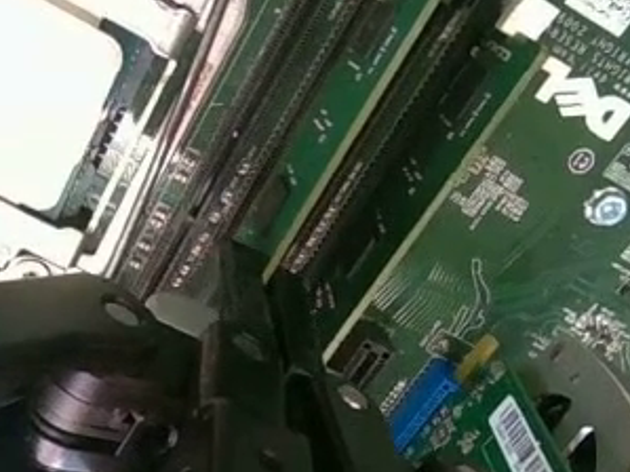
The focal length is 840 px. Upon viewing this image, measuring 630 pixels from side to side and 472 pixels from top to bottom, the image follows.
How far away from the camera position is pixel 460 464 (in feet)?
0.41

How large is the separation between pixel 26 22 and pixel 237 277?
6.1 cm

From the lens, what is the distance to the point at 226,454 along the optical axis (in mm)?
91

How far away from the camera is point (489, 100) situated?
0.15 meters

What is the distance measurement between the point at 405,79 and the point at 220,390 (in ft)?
0.27

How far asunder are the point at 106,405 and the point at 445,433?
90mm

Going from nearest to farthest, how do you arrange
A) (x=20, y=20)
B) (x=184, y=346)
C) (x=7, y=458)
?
(x=7, y=458) < (x=184, y=346) < (x=20, y=20)

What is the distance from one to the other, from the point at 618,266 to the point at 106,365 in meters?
0.12

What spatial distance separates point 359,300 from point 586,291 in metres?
0.06

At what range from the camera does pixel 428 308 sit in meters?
0.19

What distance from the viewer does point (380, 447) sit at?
11.8cm

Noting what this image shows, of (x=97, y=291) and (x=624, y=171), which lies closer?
(x=97, y=291)

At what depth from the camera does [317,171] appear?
162 mm

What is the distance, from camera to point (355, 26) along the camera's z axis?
0.16 meters

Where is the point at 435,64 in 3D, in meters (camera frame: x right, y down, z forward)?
(0.022, -0.032, 0.166)

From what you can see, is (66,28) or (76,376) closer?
(76,376)

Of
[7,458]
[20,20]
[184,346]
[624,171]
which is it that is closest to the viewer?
[7,458]

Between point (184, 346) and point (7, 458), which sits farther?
point (184, 346)

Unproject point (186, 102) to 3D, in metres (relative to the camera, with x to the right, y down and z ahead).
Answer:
(-0.025, -0.026, 0.165)

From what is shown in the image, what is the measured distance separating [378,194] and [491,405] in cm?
4.7

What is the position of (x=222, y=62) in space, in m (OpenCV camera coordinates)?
(-0.018, -0.033, 0.164)

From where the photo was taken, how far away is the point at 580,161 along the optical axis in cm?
17.9

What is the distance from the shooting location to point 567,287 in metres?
0.19
